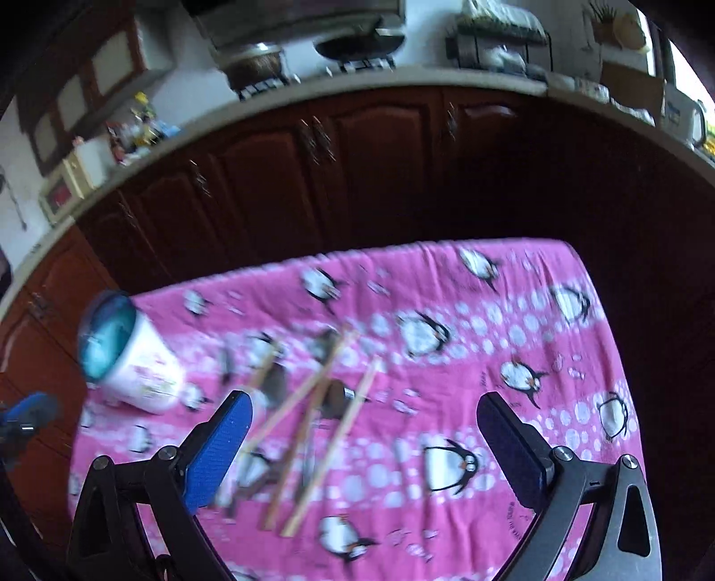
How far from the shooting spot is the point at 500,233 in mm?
986

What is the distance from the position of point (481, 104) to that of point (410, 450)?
93.8cm

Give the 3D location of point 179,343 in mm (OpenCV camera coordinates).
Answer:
(-268, 38, 345)

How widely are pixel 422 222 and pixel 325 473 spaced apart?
918 mm

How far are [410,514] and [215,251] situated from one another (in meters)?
1.099

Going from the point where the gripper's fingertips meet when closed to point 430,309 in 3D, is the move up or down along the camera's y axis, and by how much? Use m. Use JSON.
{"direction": "up", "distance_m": 0.046}

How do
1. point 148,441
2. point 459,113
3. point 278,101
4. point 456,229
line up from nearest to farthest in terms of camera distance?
point 148,441
point 278,101
point 459,113
point 456,229

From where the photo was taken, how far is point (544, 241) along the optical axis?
0.997ft

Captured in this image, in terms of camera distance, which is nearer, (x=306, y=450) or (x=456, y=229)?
(x=306, y=450)

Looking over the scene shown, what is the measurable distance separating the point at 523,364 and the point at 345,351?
7.77 inches

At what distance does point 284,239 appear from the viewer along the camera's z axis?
0.976 meters

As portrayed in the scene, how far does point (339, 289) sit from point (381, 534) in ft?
0.859

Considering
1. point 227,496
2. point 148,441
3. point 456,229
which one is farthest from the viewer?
point 456,229

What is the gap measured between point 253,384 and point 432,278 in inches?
9.47

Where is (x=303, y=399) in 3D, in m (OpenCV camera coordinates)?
(-0.060, 0.086, 0.278)

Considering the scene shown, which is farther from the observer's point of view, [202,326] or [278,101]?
[278,101]

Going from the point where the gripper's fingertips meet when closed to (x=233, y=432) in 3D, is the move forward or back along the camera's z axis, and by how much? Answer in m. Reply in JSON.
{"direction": "back", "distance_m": 0.037}

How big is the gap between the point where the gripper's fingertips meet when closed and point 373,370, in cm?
16.0

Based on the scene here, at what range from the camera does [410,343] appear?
296 millimetres

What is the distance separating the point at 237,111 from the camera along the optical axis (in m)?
0.583

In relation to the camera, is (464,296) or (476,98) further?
(476,98)

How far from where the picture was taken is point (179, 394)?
0.984 feet

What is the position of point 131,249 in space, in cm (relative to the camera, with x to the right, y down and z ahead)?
(-102.1, -30.3, 88.4)

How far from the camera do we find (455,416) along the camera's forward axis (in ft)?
0.782

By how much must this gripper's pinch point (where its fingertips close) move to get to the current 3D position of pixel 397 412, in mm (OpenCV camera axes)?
(35, 55, 124)

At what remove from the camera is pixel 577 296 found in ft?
0.860

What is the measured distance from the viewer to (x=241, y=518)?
197 mm
